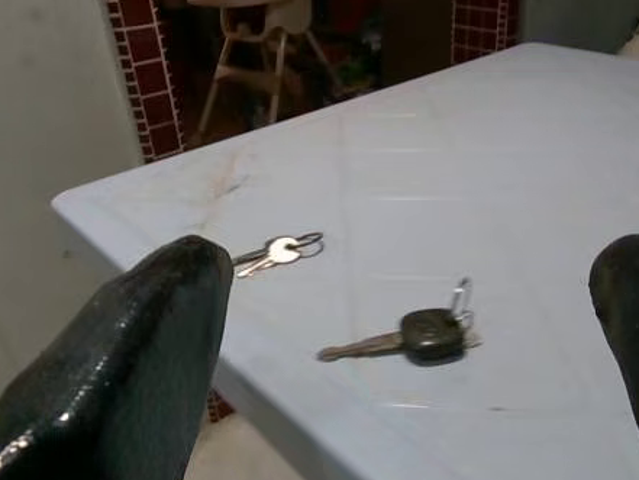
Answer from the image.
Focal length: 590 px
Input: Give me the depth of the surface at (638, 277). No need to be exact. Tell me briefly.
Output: Looks like 8 cm.
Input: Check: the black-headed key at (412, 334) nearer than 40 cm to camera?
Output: Yes.
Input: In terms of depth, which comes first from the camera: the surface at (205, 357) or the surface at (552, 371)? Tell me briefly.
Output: I'd say the surface at (205, 357).
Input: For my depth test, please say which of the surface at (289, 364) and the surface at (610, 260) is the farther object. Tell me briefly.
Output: The surface at (289, 364), it's more distant.
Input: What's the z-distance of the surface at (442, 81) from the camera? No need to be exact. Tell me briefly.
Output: Maybe 81 cm.
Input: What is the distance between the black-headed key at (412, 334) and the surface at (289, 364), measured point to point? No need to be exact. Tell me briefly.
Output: Somewhere around 7 cm.
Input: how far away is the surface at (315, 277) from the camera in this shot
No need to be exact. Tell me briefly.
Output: About 37 cm.
